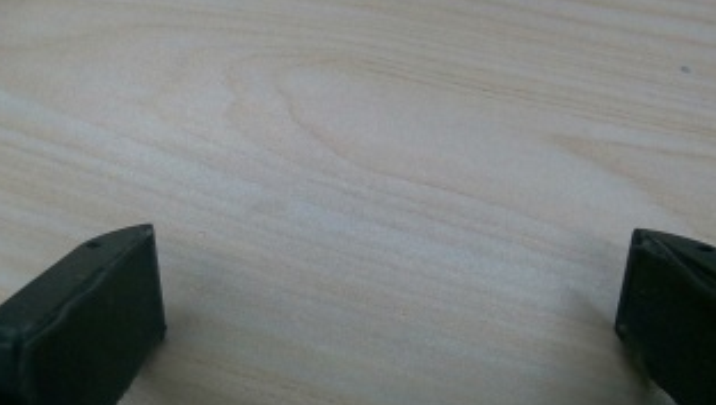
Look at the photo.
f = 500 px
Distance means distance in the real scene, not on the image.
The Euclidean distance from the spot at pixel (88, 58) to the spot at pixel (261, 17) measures five centimetres.
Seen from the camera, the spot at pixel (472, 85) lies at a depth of thirteen centimetres.
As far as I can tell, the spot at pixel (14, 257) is ten centimetres from the camera.
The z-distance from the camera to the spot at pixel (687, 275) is seven centimetres.
